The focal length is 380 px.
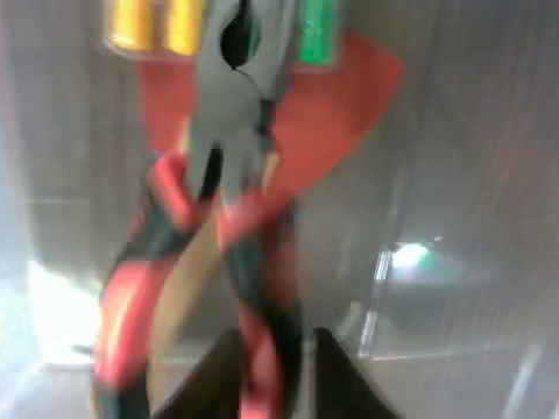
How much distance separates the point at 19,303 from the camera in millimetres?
173

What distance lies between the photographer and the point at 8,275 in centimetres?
16.8

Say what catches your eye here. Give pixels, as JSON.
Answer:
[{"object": "red-black pliers", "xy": [230, 105]}]

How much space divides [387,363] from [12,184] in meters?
0.203

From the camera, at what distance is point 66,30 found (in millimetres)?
139

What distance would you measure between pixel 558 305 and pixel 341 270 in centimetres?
12.7

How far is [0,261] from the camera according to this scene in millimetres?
166

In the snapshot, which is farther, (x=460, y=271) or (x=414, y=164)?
(x=460, y=271)

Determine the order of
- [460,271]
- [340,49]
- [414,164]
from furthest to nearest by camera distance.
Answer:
1. [460,271]
2. [414,164]
3. [340,49]

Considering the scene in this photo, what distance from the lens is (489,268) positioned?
0.195m

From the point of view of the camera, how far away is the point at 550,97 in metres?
0.168

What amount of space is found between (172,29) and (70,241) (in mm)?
102

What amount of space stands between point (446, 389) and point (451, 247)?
92mm

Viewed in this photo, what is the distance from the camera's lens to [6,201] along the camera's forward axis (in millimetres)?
157

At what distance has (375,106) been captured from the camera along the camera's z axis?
159 millimetres

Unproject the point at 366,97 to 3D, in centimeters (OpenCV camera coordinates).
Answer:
(3.6, -4.6, 15.6)

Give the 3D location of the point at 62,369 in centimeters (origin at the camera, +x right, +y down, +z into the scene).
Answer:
(-11.0, 8.1, 18.7)

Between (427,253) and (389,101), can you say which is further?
(427,253)
